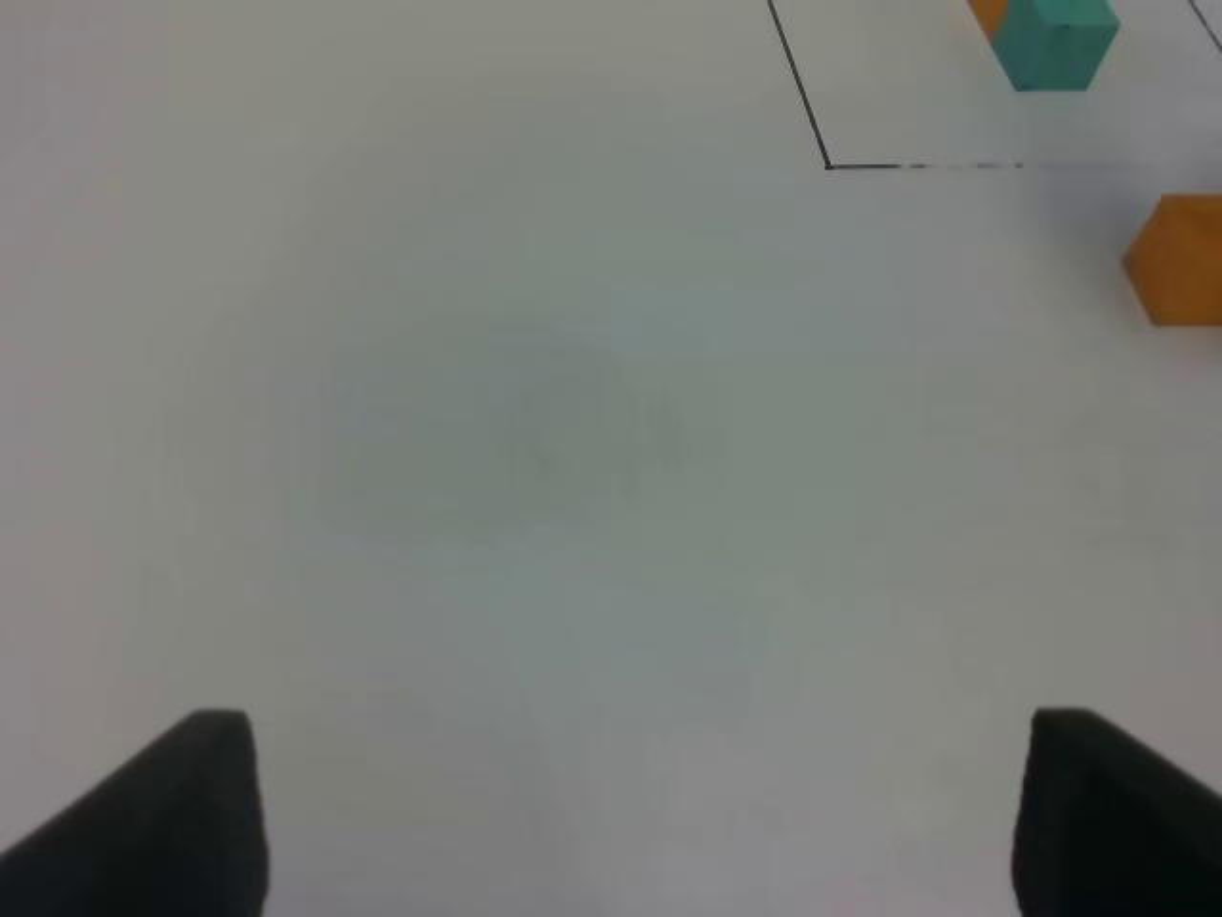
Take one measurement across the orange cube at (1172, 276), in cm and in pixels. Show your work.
Physical span ≈ 5.3 cm
Edge pixels: (1172, 195), (1172, 325)
Span in the image = 325 − 195 = 130 px
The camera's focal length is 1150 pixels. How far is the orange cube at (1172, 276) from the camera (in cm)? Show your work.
Distance from the camera = focal length × physical span / span in the image = 1150 × 5.3 / 130 = 46.9 cm
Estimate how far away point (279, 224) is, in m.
0.469
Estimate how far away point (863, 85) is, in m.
0.561
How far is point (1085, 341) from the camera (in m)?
0.484
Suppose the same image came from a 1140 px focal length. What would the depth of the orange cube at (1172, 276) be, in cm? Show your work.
Distance from the camera = focal length × physical span / span in the image = 1140 × 5.3 / 130 = 46.5 cm
